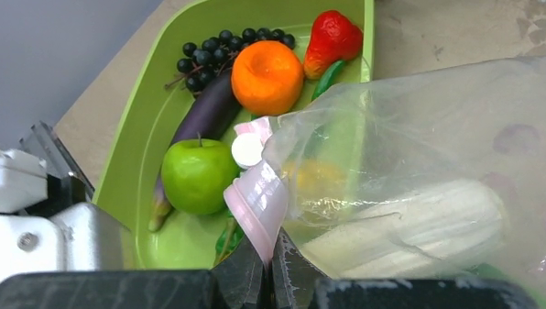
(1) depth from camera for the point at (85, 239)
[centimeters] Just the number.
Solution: 13.0
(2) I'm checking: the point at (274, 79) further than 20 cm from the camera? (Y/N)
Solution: Y.
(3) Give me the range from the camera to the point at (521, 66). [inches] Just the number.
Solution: 13.1
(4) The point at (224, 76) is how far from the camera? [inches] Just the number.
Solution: 18.2
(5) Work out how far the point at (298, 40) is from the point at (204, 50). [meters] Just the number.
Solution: 0.116
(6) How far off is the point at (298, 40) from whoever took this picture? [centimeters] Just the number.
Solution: 48.7
